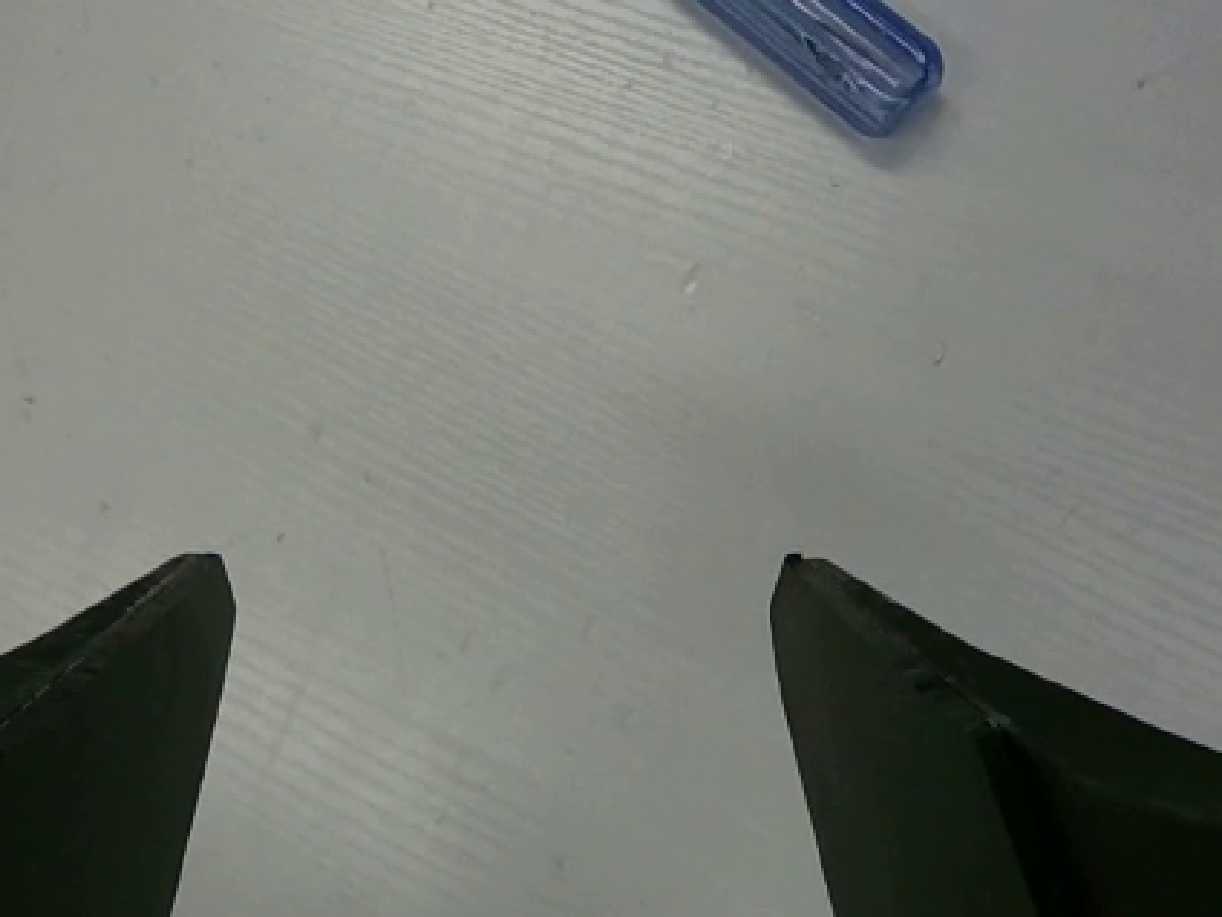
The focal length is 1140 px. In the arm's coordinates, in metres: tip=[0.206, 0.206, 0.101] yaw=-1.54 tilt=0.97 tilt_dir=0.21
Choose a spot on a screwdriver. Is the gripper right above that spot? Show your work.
Screwdriver: pixel (840, 44)
Going straight down, the gripper lands at: (620, 560)
Offset right in the image: about 0.049 m
Offset up in the image: about 0.105 m
Image right, in the arm's axes = (cos(yaw), sin(yaw)) = (cos(-1.54), sin(-1.54)) = (0.031, -1.000)
Image up, in the arm's axes = (-sin(yaw), cos(yaw)) = (1.000, 0.031)
Move = offset right * image right + offset up * image up = 0.049 * (0.031, -1.000) + 0.105 * (1.000, 0.031) = (0.107, -0.046) m
Goal = tip + move = (0.206, 0.206) + (0.107, -0.046) = (0.313, 0.160) m
Length of the move = sqrt(0.107^2 + (-0.046)^2) = 0.116 m
Lined up (within 0.02 m)? 0.116 >= 0.02, so no
